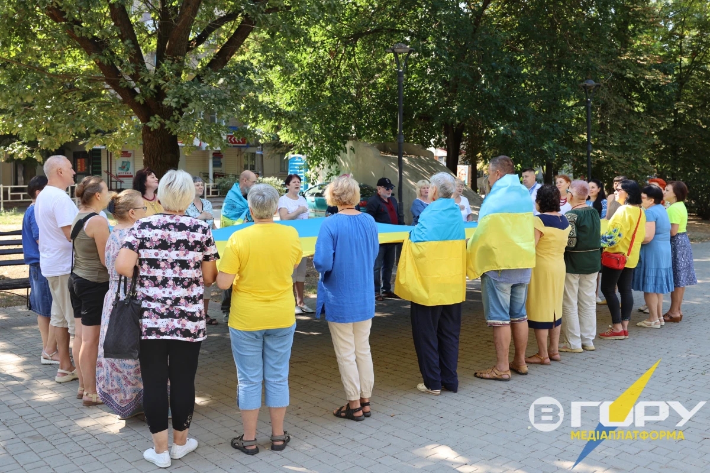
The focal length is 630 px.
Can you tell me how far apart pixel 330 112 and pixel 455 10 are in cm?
424

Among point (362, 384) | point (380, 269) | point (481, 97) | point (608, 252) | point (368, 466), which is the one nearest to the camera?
point (368, 466)

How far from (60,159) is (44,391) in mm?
2072

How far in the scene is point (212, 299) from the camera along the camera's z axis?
32.3ft

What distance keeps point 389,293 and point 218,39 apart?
5838 millimetres

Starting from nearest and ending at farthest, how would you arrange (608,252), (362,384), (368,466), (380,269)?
(368,466) → (362,384) → (608,252) → (380,269)

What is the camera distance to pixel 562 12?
18.3m

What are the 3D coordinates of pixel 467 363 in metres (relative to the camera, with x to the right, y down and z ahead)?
(1.17, 1.33, 6.58)

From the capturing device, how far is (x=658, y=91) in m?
22.6

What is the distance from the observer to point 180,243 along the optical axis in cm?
394

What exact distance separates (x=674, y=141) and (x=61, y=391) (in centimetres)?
2521

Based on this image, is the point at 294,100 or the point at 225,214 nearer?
the point at 225,214

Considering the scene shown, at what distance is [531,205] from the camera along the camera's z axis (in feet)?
19.2

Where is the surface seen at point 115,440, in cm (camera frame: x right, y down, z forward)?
(-172, 146, 454)

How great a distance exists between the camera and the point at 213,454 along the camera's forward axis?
4.32 meters

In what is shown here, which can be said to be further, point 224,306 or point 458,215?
point 224,306

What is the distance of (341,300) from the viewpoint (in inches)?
189

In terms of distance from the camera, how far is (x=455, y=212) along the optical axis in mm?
5461

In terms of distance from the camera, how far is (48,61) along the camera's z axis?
453 inches

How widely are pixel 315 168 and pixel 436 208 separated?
49.1ft

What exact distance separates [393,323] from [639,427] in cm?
393

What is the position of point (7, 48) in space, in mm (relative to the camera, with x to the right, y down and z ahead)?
(-5676, -3077, 10320)

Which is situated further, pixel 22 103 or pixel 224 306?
pixel 22 103
